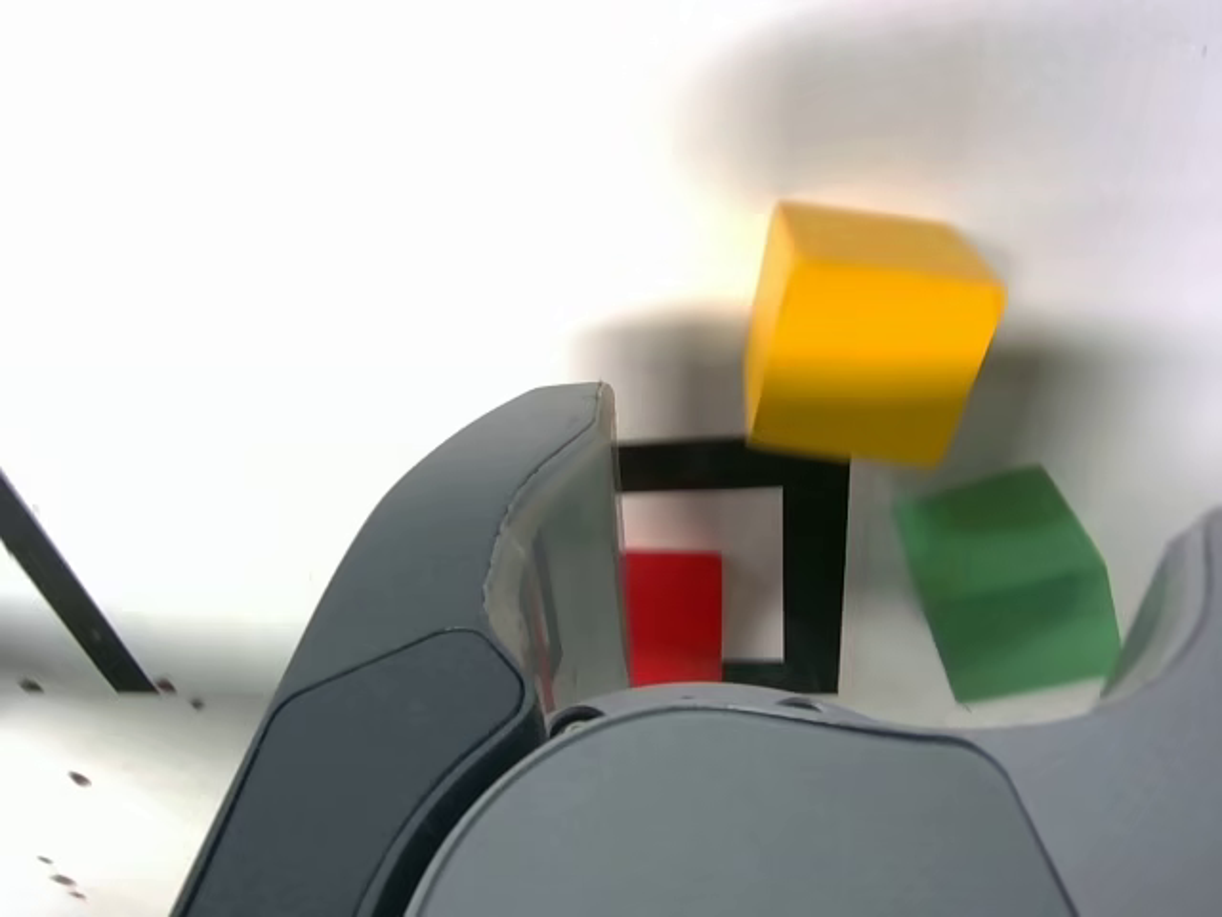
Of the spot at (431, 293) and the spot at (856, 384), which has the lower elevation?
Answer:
the spot at (431, 293)
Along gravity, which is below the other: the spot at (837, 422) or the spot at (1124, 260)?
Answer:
the spot at (1124, 260)
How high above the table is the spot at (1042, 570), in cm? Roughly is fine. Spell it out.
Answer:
four centimetres
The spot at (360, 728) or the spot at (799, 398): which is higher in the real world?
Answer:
the spot at (360, 728)
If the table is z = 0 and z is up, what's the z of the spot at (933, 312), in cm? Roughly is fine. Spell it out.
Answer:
four centimetres
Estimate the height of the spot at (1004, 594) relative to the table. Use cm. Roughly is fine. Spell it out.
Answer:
four centimetres
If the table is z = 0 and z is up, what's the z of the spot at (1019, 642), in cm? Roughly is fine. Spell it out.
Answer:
four centimetres
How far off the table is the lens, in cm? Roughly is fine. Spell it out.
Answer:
eighteen centimetres
